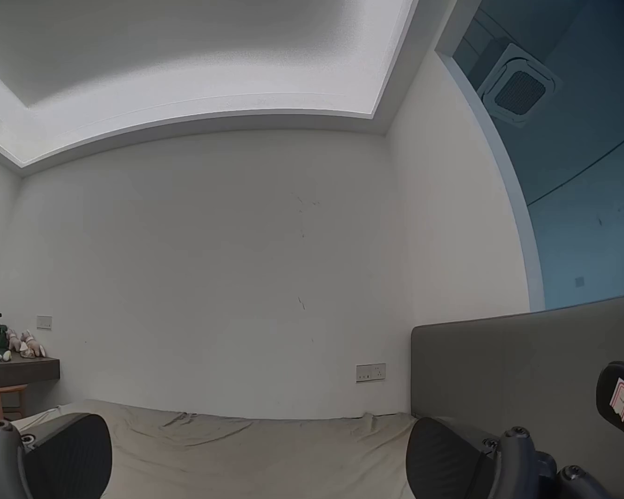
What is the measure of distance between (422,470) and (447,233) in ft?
4.43

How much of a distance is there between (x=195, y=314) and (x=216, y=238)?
1.504ft

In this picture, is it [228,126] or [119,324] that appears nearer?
[119,324]

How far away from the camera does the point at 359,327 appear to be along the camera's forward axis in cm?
144.2

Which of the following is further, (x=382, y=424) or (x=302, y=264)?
(x=302, y=264)

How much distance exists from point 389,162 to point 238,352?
160.8 cm

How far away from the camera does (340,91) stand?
5.372 feet

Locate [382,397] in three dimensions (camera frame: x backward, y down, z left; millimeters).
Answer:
(-1337, 820, -436)

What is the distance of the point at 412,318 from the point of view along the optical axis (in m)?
1.50

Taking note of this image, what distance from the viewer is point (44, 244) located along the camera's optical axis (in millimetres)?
1292

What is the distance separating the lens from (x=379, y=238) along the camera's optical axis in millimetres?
1625

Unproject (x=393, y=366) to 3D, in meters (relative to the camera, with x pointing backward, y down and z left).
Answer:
(-1.399, 0.655, -0.495)

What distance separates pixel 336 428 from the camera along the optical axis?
1.09 meters

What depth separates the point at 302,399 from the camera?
1.28 meters

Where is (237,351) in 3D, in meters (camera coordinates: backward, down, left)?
(-1.308, 0.545, 0.393)

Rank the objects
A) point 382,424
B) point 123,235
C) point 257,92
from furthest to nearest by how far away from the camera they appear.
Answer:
point 257,92 > point 123,235 > point 382,424

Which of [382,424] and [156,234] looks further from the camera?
[156,234]

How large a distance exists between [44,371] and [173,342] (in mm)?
958

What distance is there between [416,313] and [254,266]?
996 mm

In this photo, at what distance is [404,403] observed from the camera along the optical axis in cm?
134.0

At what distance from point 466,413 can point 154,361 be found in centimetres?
158.7

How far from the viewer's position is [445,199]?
4.087ft

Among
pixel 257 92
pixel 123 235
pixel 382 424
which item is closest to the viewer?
pixel 382 424
